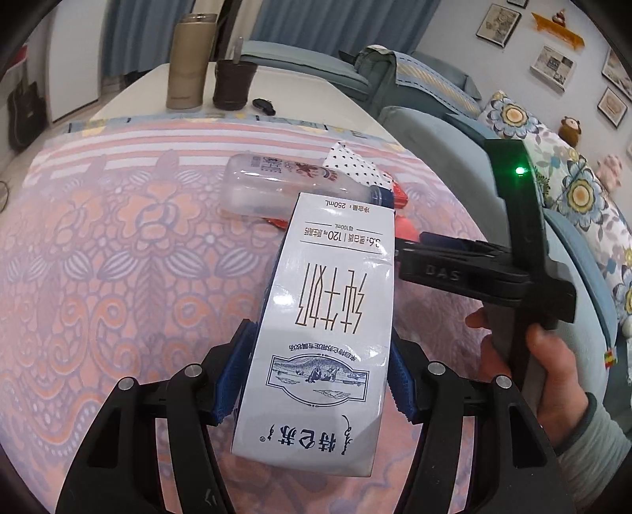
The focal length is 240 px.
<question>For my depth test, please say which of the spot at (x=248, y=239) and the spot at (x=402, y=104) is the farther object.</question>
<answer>spot at (x=402, y=104)</answer>
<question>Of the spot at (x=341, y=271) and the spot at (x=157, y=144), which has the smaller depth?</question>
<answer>spot at (x=341, y=271)</answer>
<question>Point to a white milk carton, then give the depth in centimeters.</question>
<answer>(x=327, y=328), 9.6 centimeters</answer>
